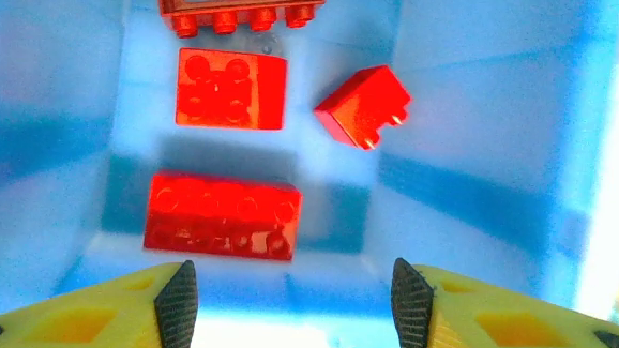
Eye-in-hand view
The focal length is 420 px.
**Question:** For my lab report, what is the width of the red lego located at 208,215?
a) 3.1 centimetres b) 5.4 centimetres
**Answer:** a)

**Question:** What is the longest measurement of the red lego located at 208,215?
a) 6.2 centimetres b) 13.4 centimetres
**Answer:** a)

